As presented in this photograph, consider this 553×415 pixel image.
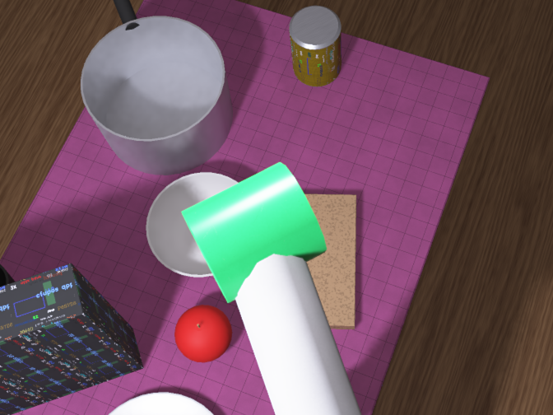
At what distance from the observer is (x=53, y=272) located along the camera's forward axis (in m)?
0.871

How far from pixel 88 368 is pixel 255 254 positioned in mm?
660

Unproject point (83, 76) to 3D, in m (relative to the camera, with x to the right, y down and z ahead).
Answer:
(-0.267, -0.181, 1.154)

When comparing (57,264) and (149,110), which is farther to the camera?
(149,110)

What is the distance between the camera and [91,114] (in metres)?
1.129

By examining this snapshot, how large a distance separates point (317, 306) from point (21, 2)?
7.073 feet

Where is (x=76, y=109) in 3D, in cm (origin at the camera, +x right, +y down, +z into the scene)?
(-53.1, -26.1, 221.3)

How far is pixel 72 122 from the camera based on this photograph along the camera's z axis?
2.198 m

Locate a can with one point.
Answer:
(316,45)

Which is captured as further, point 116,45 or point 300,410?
point 116,45

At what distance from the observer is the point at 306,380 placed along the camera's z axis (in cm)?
42.0

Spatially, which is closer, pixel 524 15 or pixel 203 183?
pixel 203 183

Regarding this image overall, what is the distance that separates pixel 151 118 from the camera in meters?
1.248

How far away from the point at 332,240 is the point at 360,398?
0.708ft

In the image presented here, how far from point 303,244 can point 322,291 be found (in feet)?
2.234

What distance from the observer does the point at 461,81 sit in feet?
4.062

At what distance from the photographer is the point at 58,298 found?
0.860m

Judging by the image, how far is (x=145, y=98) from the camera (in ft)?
4.140

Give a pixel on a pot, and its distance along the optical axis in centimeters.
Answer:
(158, 92), 126.4 centimeters
